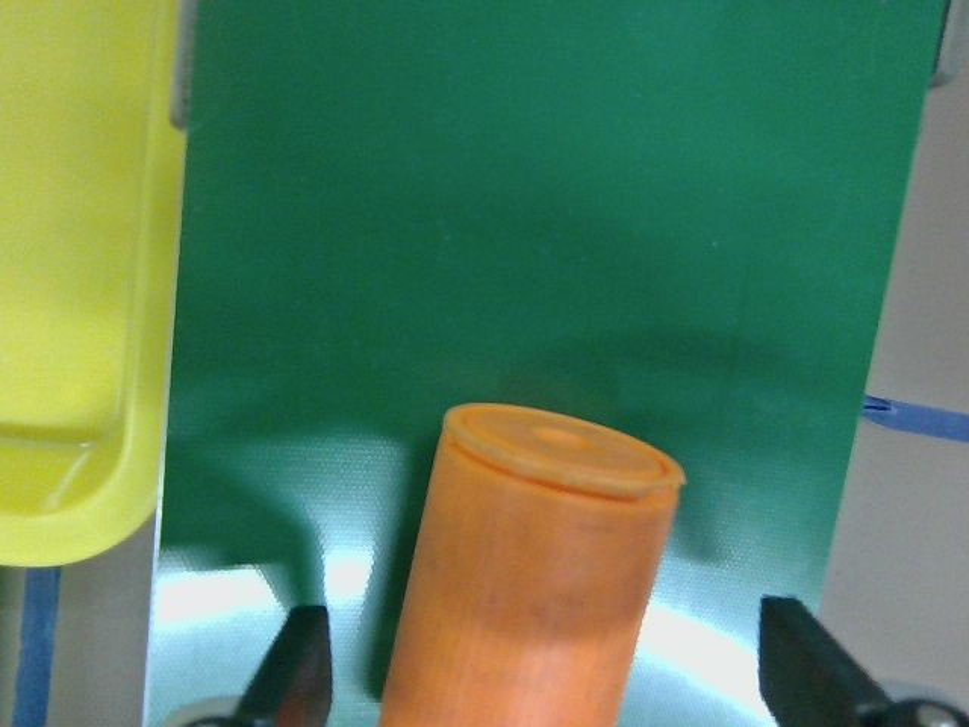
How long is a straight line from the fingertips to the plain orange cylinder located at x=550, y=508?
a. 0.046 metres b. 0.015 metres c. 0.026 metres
a
